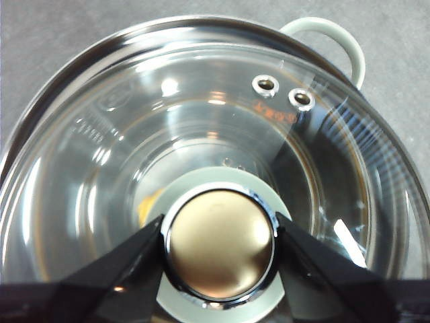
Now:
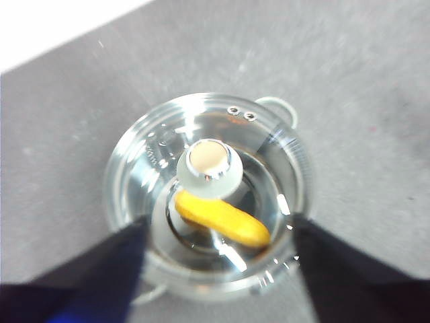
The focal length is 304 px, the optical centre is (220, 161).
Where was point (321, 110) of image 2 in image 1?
[369, 36]
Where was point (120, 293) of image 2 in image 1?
on the gripper
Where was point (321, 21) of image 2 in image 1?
out of view
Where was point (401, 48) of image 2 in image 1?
out of view
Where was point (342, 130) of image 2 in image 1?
[398, 71]
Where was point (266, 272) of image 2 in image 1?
out of view
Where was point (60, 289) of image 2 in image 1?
on the gripper
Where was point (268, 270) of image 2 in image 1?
out of view
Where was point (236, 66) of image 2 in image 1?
out of view
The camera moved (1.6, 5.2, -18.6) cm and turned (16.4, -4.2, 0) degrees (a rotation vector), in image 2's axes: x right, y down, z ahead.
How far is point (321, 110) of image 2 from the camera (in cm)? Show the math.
In image 1: (369, 36)
Lens distortion: small
With the camera's turn undone = (369, 36) rotated by (-16.4, 4.2, 0) degrees = (386, 127)
Shift in x = 386 − 321 = 65 px
Pixels from centre = 386 − 220 = 166 px
Depth = (focal length × move right − pixels from centre × move ahead) ÷ shift = (304 × 1.6 − 166 × (-18.6)) ÷ 65 = (486.4 − (-3087.6)) ÷ 65 = 3574 ÷ 65 = 55.0 cm
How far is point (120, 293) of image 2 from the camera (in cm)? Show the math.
In image 1: it moves with the camera, so can't triangulate
Estimated depth ≈ 10.0 cm
